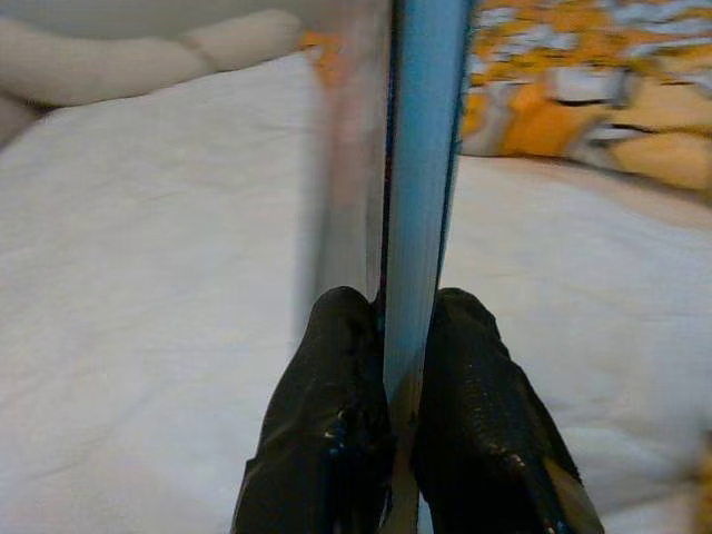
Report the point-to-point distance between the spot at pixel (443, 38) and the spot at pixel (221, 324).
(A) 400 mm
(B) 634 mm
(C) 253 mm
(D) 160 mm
A
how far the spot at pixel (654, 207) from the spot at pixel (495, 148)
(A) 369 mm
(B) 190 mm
B
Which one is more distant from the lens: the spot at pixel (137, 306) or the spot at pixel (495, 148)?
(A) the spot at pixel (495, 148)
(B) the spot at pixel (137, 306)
A
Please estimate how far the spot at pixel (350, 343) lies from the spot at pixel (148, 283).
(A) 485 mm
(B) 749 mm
A
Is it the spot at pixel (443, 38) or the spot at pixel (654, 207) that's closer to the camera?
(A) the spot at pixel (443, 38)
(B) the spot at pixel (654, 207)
A
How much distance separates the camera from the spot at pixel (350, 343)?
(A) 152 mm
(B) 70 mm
B
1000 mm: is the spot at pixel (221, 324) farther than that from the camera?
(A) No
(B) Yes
A
